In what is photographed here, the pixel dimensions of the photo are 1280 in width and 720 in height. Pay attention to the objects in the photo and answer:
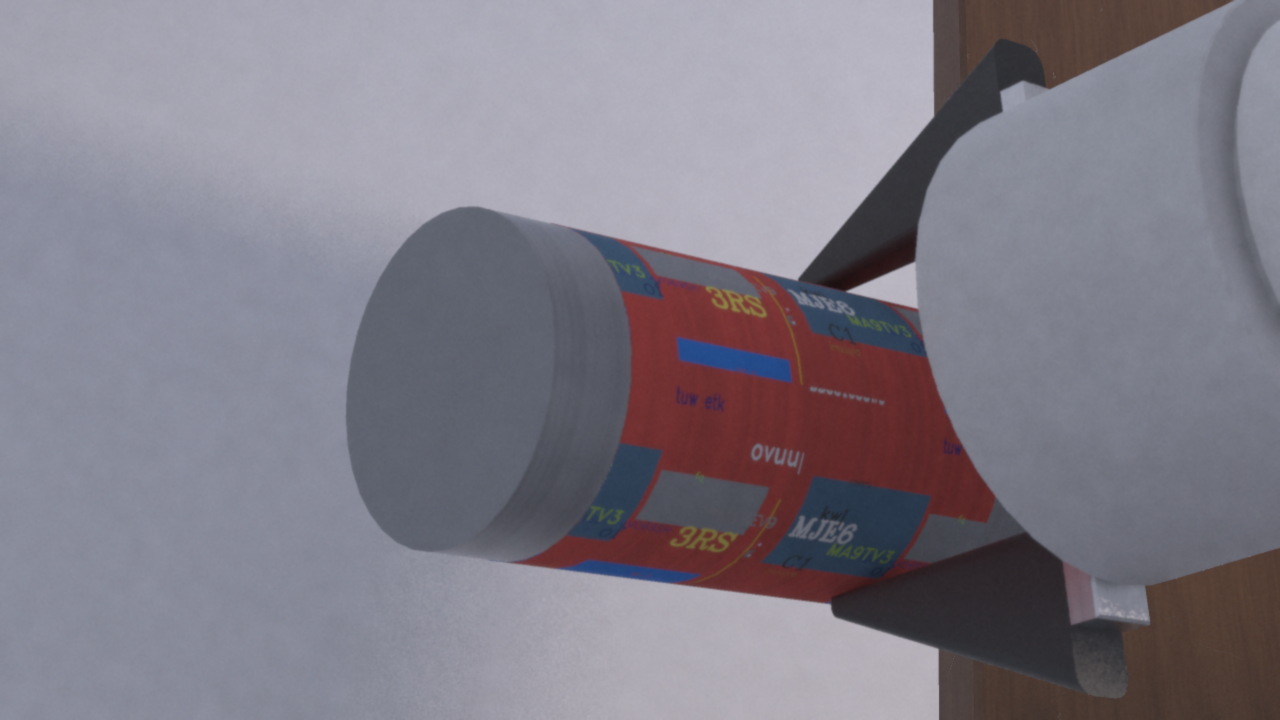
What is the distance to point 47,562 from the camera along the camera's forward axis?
59.69 inches

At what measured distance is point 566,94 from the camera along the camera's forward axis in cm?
200.4

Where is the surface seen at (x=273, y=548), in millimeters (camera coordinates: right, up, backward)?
(-216, -111, -1577)

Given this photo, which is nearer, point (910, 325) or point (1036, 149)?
point (1036, 149)

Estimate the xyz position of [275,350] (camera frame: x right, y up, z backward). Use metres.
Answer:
(-0.232, 0.006, -1.702)

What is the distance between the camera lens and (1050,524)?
40.0cm

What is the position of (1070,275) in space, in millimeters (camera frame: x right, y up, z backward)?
(61, 12, -381)

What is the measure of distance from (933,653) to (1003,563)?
127.3 cm

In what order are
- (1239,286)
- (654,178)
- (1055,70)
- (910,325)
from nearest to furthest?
(1239,286)
(910,325)
(1055,70)
(654,178)

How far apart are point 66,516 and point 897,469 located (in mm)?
1166

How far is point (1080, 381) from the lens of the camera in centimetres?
38.2

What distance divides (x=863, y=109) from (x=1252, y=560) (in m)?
1.32

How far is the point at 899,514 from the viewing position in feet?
1.47

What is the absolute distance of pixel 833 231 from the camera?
78.02 inches

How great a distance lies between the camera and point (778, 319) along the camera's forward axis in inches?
17.09

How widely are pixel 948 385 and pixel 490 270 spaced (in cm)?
7.3

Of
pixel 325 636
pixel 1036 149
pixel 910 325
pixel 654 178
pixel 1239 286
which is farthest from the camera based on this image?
pixel 654 178

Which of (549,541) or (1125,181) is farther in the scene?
(549,541)

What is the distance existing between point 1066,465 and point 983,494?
0.07 metres

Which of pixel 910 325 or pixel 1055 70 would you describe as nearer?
pixel 910 325

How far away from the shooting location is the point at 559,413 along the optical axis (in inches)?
15.69

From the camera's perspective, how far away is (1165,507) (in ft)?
1.27

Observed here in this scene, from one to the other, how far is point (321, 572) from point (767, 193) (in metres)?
0.56
